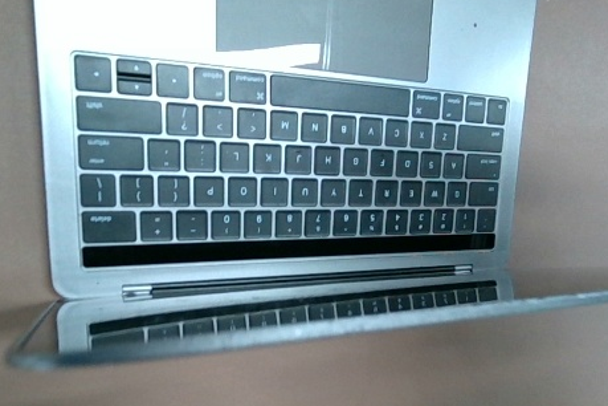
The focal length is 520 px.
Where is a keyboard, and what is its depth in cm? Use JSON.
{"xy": [225, 159], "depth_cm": 27.7}
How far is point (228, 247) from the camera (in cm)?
28.8
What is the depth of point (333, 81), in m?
0.29
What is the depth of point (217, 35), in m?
0.26
